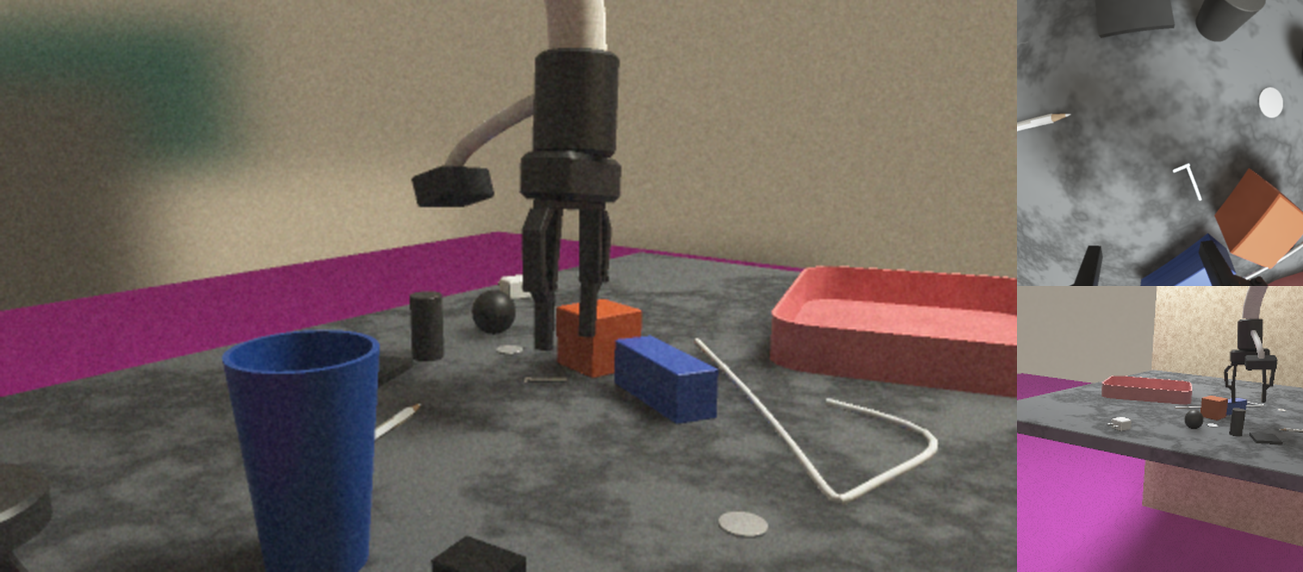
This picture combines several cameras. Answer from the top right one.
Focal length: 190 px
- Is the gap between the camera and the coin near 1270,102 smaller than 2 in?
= No
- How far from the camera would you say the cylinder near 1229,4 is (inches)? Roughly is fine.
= 3
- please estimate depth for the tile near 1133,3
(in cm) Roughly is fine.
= 12
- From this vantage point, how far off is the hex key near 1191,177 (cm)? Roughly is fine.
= 15
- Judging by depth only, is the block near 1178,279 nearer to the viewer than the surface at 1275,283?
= Yes
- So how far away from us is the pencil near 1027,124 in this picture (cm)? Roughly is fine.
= 13
